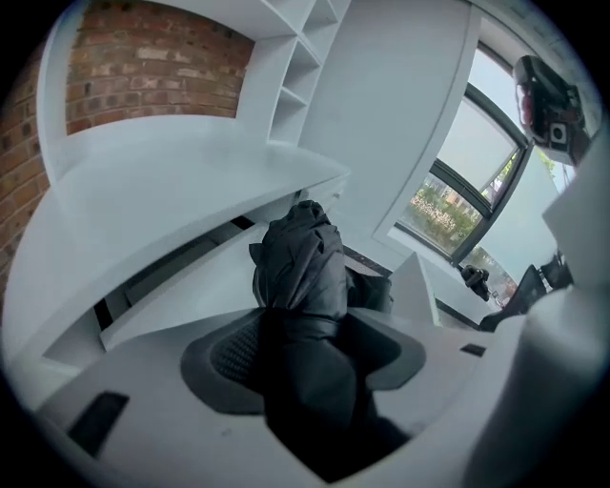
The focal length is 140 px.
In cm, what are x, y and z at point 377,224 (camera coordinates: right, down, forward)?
(60.2, -13.8, 110.6)

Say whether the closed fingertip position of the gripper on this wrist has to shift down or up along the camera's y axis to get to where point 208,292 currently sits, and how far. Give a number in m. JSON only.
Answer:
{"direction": "down", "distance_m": 0.039}

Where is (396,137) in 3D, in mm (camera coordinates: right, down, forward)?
(610, -695, 742)

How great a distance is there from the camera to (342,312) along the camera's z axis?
81 millimetres

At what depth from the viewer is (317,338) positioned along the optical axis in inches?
2.82

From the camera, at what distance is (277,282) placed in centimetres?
8.8

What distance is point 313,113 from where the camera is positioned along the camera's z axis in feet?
2.707

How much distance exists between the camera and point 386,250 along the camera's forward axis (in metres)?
1.193

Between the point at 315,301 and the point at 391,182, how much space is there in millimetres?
1136

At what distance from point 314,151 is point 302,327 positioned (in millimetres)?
1158

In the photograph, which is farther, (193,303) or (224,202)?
(193,303)

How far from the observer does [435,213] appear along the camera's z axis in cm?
119.7

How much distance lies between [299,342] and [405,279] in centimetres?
21.6

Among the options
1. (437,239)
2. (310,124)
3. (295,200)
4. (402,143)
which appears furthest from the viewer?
(437,239)

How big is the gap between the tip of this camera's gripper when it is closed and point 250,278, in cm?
22.5

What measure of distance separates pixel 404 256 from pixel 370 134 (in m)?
1.055

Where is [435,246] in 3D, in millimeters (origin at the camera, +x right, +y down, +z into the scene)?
(1389, 57, 1222)

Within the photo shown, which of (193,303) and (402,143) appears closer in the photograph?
(193,303)

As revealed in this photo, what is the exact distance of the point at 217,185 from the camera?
15.3cm

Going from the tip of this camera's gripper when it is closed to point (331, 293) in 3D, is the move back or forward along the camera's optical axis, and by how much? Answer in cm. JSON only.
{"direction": "back", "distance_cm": 2.6}

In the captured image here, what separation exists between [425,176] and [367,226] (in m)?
0.590

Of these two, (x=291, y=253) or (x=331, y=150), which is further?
(x=331, y=150)

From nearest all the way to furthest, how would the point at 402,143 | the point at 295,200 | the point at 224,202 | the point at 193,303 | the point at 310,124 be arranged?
the point at 224,202
the point at 193,303
the point at 295,200
the point at 402,143
the point at 310,124

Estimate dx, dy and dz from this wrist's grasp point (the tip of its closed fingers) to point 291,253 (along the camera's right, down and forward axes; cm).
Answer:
(-1.7, -4.5, -1.5)

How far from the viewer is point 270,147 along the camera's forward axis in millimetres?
489

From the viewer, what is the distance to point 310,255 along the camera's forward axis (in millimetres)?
91

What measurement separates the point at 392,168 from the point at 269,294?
114.1 centimetres
